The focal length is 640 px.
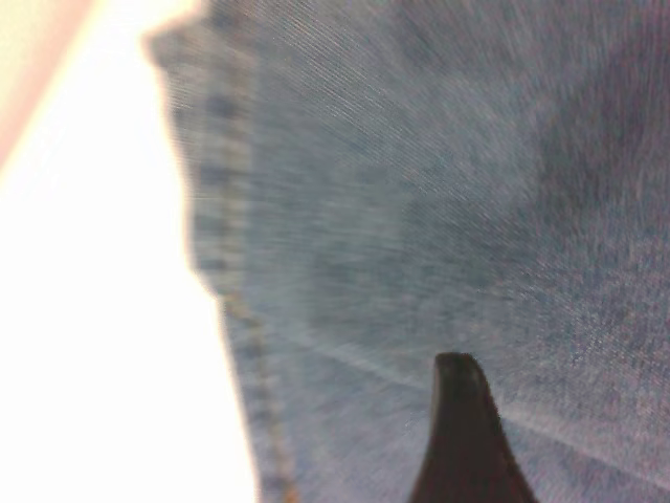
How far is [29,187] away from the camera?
0.283m

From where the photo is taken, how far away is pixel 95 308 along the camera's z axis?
289mm

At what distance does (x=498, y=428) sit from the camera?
98 mm

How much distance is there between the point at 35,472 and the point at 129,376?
0.257ft

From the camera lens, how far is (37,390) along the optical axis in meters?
0.306

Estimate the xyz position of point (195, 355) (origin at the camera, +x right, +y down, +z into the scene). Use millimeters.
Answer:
(-65, 43, 285)

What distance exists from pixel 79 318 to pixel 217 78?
0.127 m

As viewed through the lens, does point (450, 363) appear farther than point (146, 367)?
No

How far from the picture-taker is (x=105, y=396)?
29.9cm

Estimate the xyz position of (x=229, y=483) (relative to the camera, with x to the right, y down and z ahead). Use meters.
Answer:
(-0.051, 0.103, 0.293)

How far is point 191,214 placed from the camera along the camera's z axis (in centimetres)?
26.9

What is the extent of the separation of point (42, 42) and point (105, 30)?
0.097 feet

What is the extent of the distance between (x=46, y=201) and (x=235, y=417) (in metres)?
0.125

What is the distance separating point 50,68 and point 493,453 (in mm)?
253

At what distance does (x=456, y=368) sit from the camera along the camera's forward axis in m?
0.117

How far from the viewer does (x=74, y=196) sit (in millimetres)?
279

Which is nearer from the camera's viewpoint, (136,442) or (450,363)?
(450,363)

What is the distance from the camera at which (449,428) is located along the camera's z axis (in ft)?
0.318

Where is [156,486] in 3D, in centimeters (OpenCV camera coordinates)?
(-8.7, 10.7, 30.4)

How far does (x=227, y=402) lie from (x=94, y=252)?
0.290 feet

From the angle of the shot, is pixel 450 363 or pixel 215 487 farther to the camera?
pixel 215 487
